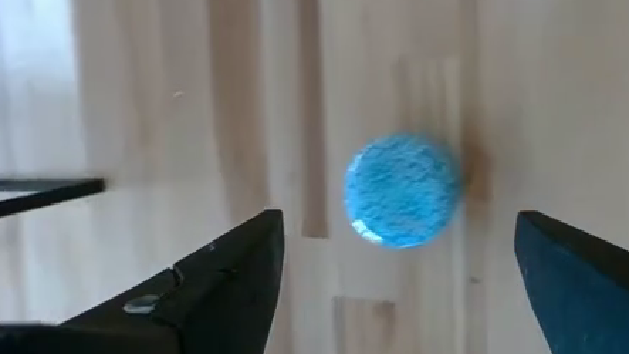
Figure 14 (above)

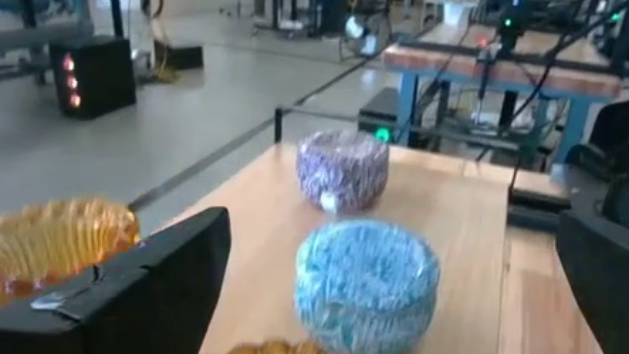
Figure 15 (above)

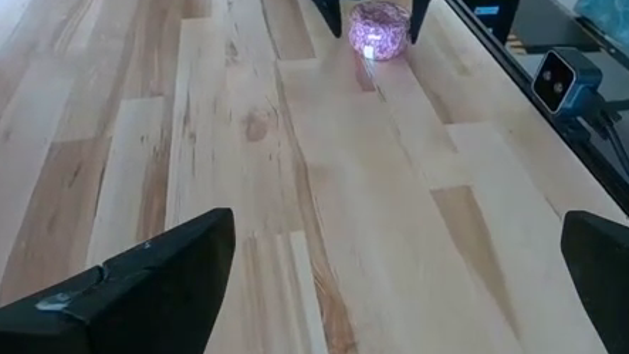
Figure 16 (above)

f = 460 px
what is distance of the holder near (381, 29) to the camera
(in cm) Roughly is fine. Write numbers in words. forty-three centimetres
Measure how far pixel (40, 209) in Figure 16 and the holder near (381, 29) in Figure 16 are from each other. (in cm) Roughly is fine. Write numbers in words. thirty-one centimetres
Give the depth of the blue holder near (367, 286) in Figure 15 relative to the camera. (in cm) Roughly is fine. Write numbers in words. eighteen centimetres
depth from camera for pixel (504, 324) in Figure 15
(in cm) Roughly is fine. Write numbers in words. forty-two centimetres
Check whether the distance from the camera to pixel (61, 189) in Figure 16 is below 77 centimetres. yep
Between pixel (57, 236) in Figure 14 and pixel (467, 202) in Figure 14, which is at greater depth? pixel (57, 236) in Figure 14
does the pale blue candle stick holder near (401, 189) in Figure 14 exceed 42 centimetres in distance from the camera nope
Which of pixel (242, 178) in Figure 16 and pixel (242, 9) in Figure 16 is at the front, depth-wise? pixel (242, 178) in Figure 16
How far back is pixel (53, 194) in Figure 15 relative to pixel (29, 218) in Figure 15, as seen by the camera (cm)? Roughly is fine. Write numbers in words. two hundred thirty centimetres
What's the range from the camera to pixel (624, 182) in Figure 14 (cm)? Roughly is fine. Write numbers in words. twenty-five centimetres
